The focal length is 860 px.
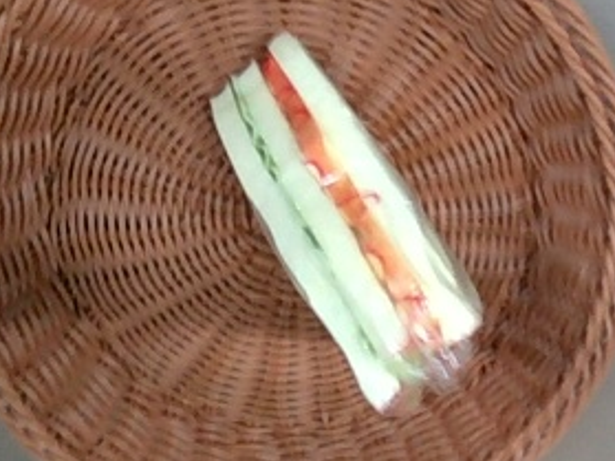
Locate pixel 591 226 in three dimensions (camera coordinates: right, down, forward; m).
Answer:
(0.121, -0.002, 0.354)

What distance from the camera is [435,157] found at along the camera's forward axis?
374mm

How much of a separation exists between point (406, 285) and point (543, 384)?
0.118m

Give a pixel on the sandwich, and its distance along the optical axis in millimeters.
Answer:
[344, 226], 306 millimeters

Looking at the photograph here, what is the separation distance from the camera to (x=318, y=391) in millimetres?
416

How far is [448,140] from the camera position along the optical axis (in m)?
0.373

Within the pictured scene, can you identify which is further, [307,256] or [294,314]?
[294,314]

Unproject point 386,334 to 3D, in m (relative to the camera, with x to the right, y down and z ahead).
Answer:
(0.027, 0.035, 0.286)

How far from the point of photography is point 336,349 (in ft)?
1.334

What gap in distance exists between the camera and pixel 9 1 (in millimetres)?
330

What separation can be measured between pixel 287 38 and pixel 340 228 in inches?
3.47

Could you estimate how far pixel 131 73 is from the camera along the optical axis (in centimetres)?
37.5

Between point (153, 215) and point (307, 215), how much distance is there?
0.333ft

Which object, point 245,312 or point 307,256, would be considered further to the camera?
point 245,312

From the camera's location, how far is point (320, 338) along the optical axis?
40.6 centimetres

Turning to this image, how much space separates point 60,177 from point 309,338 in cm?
13.3

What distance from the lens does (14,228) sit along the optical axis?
384mm

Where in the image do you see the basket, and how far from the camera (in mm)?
(87, 400), 402 mm
